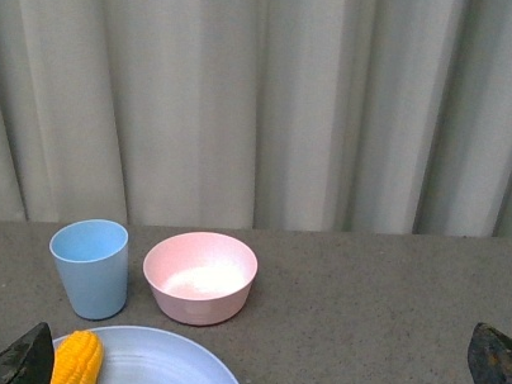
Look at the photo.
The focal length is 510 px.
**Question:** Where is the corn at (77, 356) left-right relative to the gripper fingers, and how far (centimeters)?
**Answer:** left by 12.0

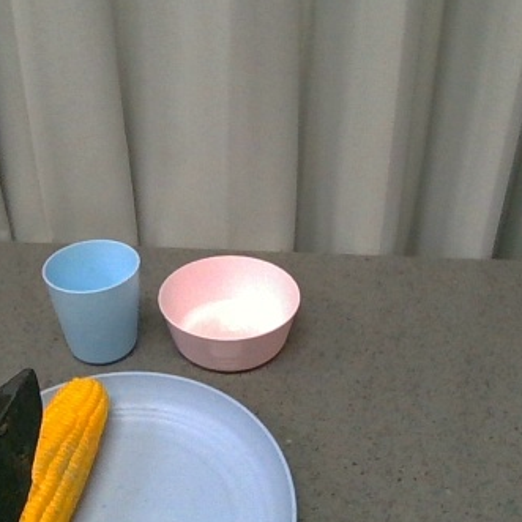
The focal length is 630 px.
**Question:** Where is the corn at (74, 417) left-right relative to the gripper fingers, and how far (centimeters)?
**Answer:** left by 11.4

